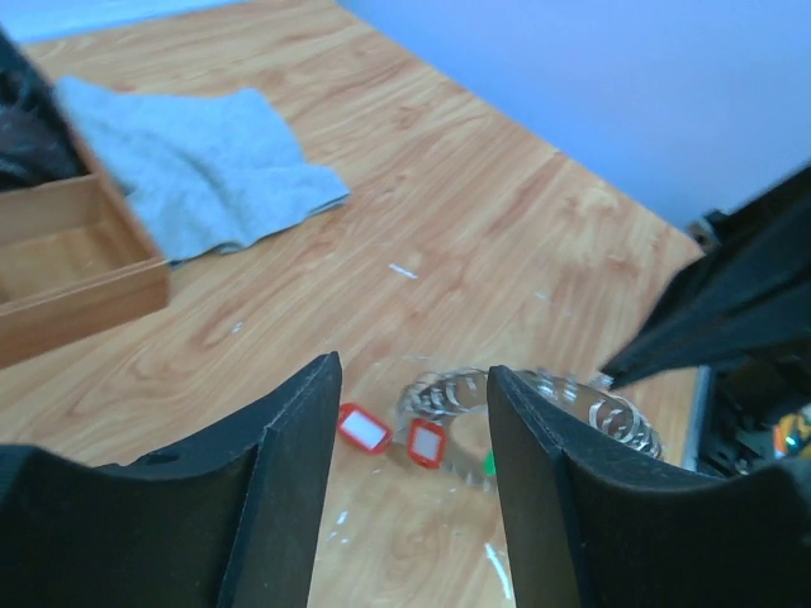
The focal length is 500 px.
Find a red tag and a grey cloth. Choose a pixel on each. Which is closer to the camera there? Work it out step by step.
Red tag: pixel (361, 430), depth ~ 33.4 cm
Grey cloth: pixel (212, 171), depth ~ 40.1 cm
Compare the depths: 33.4 < 40.1
Closer: red tag
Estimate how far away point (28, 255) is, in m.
0.330
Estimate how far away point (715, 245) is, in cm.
24.1
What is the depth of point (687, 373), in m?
0.498
